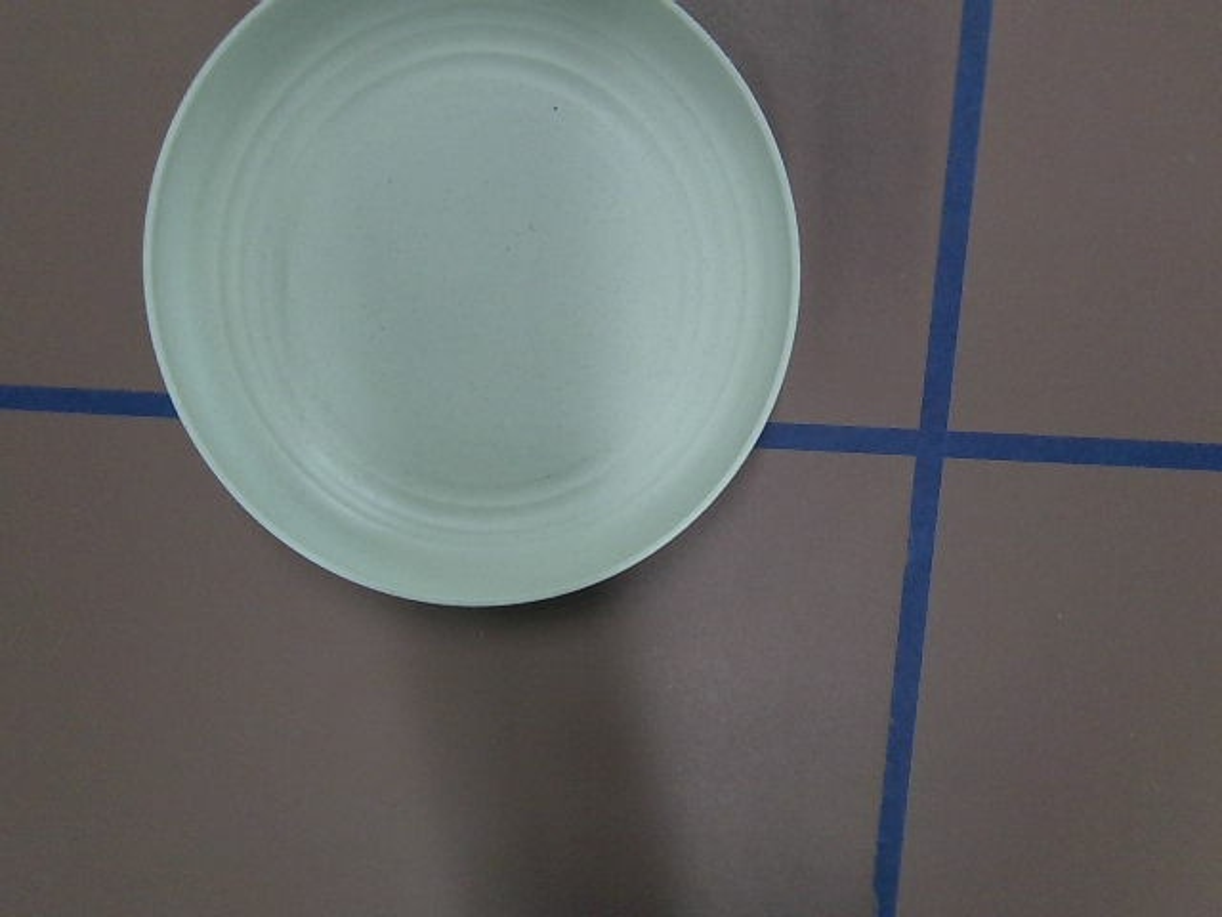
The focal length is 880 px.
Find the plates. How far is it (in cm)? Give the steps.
Pixel: (468, 285)
Edge pixels: (146, 303), (797, 303)
Apparent size = 797 - 146 = 651 px
Physical size ≈ 23.0 cm
Distance = focal length · physical size / apparent size = 880 · 23.0 / 651 = 31.1 cm
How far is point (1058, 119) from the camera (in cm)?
30.9
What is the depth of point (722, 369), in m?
0.32
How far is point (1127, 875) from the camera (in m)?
0.35
